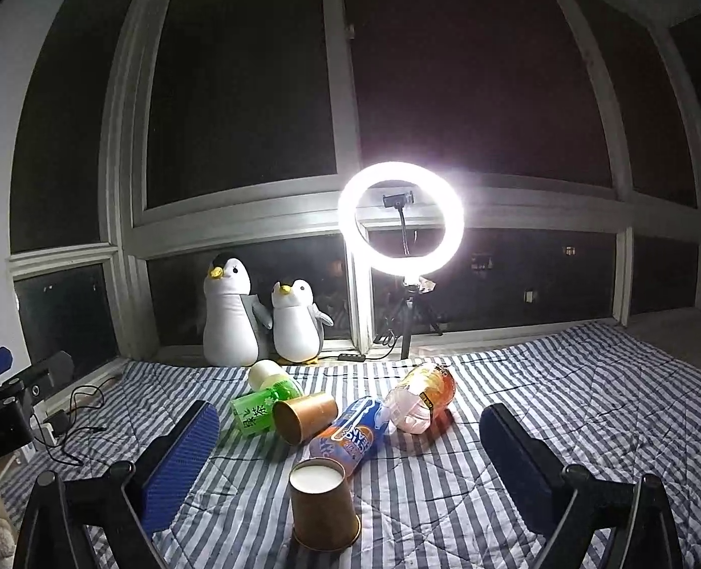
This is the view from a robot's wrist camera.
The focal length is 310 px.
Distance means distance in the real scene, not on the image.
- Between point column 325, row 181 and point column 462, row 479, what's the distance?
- Approx. 70.1 centimetres
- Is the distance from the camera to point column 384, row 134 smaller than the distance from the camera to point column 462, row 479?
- Nope
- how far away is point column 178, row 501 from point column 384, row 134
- Approx. 86.3 centimetres
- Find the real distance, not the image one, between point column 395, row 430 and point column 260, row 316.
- Approx. 46.7 centimetres
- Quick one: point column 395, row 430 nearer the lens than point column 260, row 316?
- Yep
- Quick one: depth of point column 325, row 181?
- Approx. 76.0 centimetres
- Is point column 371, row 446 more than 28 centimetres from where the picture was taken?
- Yep
